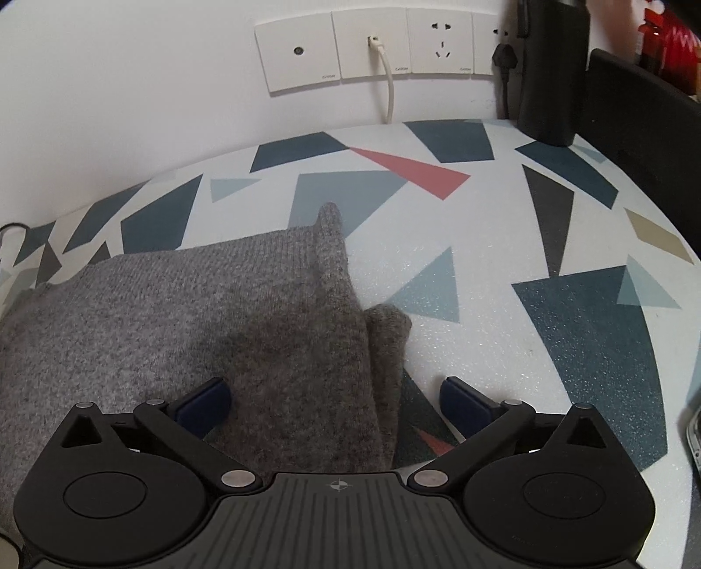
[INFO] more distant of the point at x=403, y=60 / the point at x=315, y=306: point at x=403, y=60
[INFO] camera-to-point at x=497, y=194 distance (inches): 9.7
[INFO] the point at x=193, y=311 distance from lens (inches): 6.8
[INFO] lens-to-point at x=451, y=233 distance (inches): 8.8
